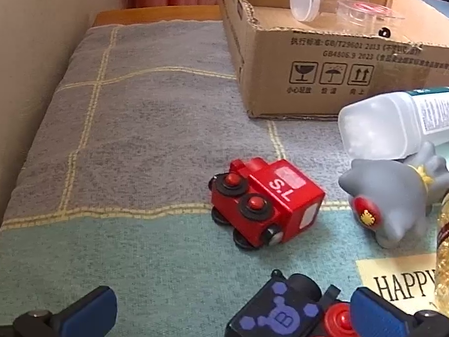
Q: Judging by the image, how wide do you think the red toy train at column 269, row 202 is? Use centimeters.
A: around 5.5 centimeters
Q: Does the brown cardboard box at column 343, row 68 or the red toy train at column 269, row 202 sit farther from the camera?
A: the brown cardboard box
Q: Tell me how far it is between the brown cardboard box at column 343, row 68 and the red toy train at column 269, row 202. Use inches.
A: around 5.3 inches
